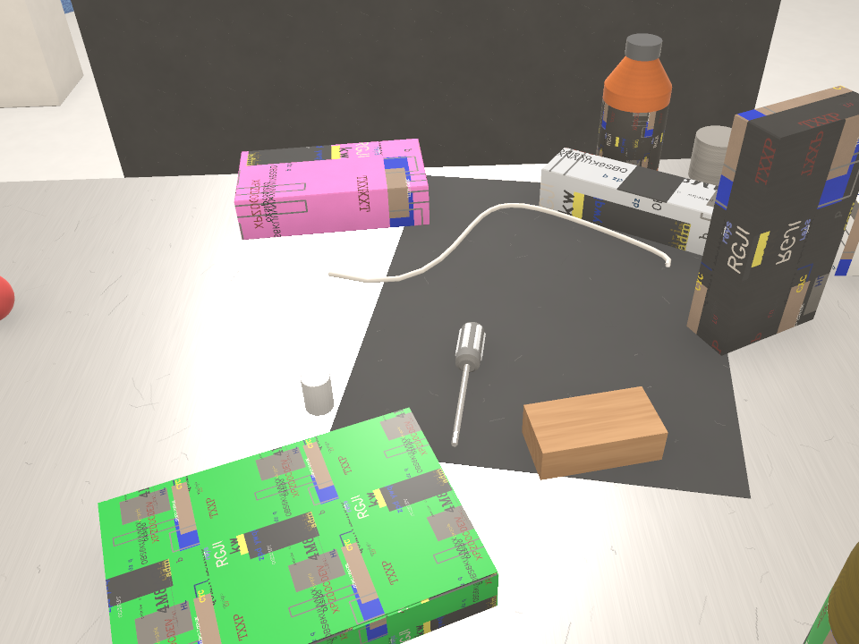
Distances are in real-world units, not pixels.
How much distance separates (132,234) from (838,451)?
0.587 metres

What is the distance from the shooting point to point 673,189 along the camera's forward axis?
0.677m

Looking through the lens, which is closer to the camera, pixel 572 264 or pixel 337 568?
pixel 337 568

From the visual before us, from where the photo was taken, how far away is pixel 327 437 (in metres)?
0.486

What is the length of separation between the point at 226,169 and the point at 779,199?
0.849m

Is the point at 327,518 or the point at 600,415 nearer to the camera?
the point at 327,518

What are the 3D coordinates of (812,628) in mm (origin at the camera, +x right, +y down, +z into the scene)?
(150, 120, 316)

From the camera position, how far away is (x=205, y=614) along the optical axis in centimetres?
39.7

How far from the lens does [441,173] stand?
2.594 feet

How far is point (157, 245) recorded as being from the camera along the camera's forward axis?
70.7cm

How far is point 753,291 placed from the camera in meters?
0.546

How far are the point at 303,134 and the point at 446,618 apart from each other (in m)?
0.847

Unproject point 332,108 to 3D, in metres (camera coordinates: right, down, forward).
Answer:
(-0.133, -0.293, 1.108)

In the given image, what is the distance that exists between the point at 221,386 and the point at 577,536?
265mm

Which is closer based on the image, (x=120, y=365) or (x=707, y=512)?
(x=707, y=512)

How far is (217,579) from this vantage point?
1.354 feet

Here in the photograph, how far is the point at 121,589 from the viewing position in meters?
0.410

